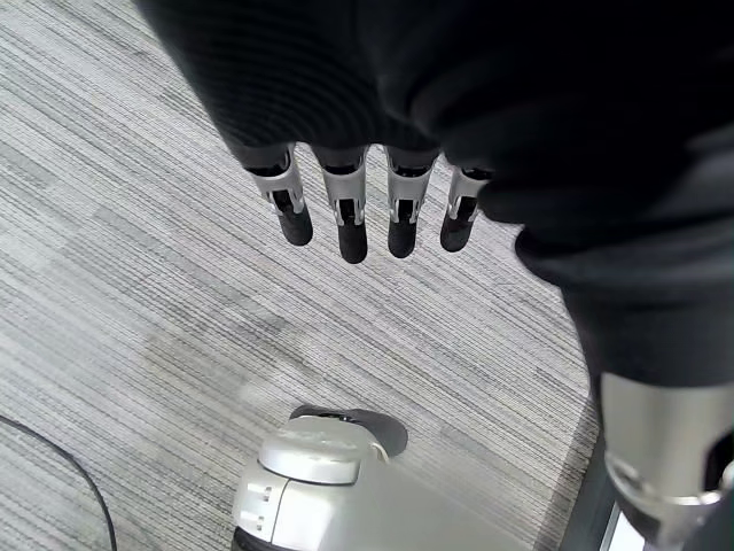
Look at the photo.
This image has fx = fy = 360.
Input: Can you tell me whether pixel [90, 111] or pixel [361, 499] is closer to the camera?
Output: pixel [361, 499]
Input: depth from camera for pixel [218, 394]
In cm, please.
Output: about 52.4 centimetres
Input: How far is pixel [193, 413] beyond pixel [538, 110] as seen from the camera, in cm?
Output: about 46.6 centimetres
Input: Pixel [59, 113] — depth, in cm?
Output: about 54.6 centimetres
